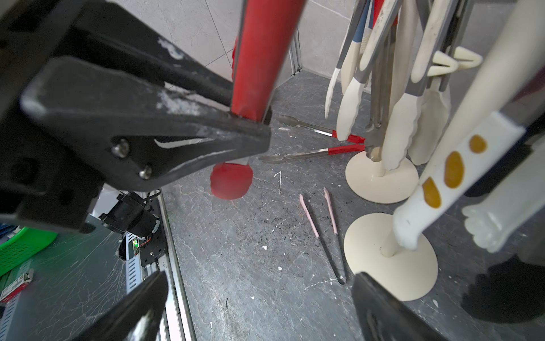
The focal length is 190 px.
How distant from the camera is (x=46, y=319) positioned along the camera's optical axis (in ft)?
1.560

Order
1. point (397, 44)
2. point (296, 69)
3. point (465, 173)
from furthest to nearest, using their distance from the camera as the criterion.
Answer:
point (296, 69) > point (397, 44) > point (465, 173)

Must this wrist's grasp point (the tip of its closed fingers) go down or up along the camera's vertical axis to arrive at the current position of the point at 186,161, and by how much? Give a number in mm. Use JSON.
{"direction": "up", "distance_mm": 55}

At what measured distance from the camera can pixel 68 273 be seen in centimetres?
54.0

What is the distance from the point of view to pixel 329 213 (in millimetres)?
413

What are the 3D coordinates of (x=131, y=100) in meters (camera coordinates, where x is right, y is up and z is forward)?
(-0.046, 0.023, 0.067)

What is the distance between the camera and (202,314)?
37.7 centimetres

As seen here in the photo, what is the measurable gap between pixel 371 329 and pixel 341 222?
1.107ft

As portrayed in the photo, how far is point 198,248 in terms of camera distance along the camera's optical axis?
18.28 inches

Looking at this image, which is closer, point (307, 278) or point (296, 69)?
point (307, 278)

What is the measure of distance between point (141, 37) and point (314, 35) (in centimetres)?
75.4

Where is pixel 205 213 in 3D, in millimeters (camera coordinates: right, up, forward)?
(-155, -108, 520)

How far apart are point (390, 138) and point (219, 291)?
396 mm

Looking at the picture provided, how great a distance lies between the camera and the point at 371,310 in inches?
3.13

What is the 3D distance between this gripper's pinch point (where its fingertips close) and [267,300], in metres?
0.314

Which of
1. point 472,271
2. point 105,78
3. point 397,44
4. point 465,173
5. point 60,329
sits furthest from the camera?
point 60,329

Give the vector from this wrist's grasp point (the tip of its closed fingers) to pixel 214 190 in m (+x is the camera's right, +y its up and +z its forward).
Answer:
(-0.040, 0.036, 0.060)

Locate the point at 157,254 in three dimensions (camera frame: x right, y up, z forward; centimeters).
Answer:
(-26.4, -19.7, 48.0)

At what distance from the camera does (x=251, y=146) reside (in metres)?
0.089

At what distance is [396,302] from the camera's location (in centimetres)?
7.0

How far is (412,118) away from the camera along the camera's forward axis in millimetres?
198

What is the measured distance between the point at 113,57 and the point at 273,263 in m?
0.392

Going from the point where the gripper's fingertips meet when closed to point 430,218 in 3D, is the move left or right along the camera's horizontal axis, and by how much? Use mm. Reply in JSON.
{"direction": "right", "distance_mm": 103}

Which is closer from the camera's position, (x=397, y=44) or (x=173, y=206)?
(x=397, y=44)

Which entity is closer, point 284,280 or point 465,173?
point 465,173

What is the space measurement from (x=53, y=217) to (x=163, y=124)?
58 millimetres

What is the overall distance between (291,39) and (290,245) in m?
0.393
